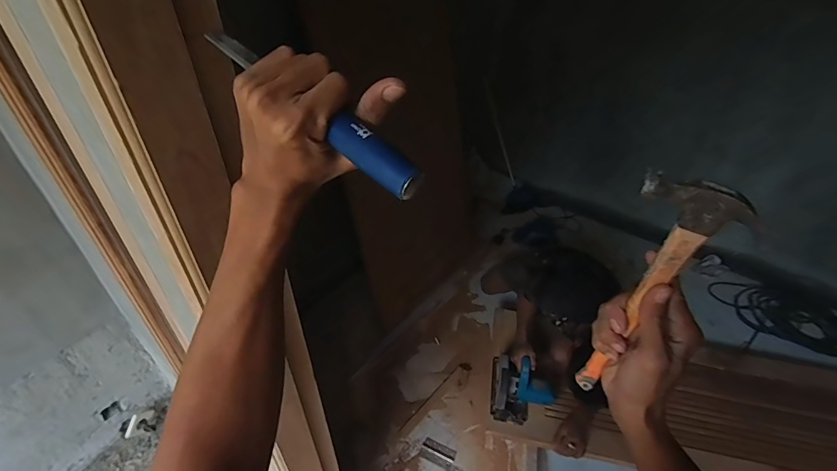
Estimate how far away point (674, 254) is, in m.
0.362
